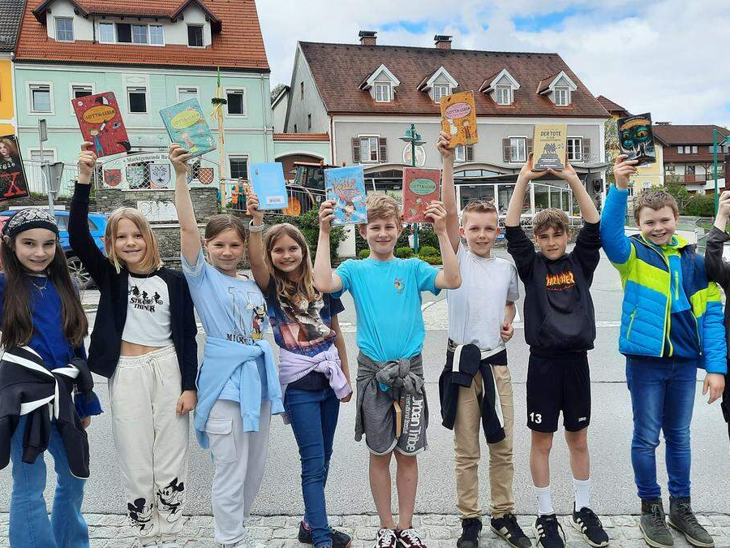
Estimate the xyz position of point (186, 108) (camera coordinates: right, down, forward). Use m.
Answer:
(-1.04, -0.97, 3.87)

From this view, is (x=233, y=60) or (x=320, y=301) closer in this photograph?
(x=320, y=301)

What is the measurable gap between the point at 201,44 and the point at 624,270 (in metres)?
33.6

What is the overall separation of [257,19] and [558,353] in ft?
114

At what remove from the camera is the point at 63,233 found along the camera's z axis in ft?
43.8

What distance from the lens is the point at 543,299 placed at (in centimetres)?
371

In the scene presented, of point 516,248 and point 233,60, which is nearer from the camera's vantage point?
point 516,248

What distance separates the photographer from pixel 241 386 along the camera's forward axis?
3.48 metres

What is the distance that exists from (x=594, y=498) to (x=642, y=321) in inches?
50.1

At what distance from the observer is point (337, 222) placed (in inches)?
151

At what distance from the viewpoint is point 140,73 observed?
32.3 m

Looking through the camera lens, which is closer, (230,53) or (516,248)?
(516,248)

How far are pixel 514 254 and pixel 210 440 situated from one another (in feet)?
6.62

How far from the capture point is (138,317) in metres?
3.49

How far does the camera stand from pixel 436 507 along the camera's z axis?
4.09 meters

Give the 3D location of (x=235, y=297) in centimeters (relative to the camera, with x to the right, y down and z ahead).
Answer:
(-71, 13, 362)

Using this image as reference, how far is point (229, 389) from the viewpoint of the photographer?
136 inches

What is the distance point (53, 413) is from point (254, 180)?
1.63m

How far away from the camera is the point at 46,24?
106 feet

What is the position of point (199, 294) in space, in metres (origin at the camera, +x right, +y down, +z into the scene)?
(-0.90, 0.11, 3.60)

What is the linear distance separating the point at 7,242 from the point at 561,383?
301 cm
